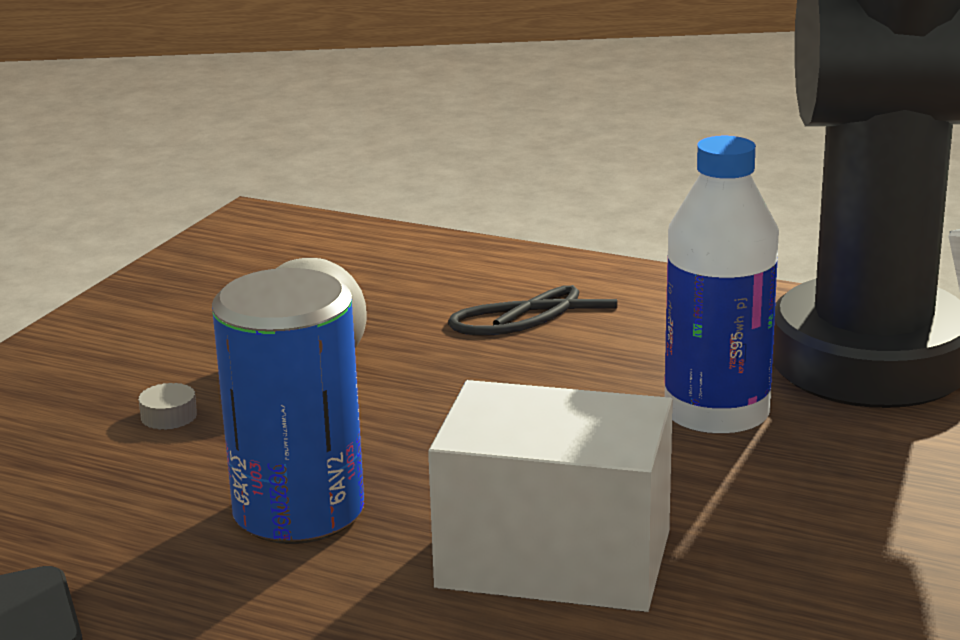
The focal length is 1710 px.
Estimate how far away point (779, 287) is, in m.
1.102
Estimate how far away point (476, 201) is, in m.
3.132
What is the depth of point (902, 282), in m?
0.941
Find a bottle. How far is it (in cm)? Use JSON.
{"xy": [721, 294], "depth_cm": 89.4}
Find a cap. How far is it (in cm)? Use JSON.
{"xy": [167, 406], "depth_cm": 94.5}
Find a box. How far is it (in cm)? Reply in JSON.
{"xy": [552, 494], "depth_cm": 76.3}
